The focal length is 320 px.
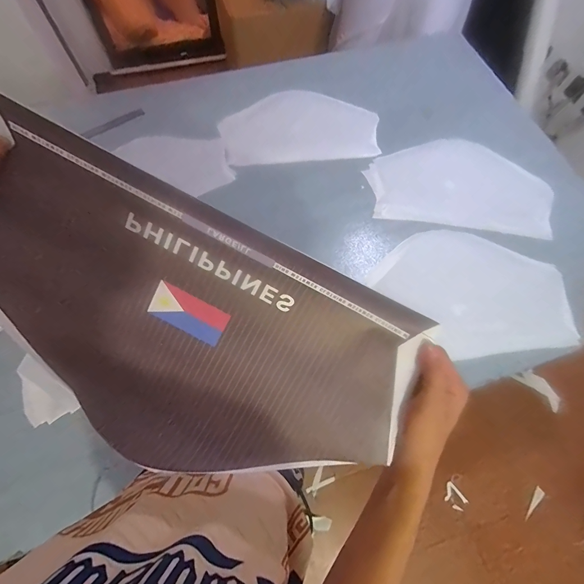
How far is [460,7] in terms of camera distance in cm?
158.4

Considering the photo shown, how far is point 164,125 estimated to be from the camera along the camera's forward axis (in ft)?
3.73

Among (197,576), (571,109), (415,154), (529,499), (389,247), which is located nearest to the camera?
(197,576)

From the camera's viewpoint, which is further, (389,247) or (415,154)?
(415,154)

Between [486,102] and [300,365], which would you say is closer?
[300,365]

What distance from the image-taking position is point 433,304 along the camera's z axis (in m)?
0.80

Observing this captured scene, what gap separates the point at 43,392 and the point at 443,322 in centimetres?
95.5

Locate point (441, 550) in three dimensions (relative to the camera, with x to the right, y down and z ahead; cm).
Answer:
(55.4, 95.9, 118.3)

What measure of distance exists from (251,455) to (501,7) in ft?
7.16

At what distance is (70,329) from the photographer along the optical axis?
32.2cm

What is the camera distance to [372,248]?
0.88 m

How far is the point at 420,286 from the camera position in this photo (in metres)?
0.82

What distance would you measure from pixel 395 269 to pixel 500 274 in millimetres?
256

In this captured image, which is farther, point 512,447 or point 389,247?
point 512,447

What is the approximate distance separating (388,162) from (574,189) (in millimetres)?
556

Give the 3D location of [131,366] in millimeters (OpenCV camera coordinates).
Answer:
(-167, 77, 330)

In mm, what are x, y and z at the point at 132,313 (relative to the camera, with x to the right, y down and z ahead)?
(-160, 21, 319)

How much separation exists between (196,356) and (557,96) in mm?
2310

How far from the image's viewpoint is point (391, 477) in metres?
0.31

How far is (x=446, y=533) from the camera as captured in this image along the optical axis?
1.20m

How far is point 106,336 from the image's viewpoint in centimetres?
32.5

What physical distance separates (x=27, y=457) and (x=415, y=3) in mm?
2158

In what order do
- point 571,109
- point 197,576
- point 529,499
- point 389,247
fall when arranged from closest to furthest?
point 197,576, point 389,247, point 529,499, point 571,109
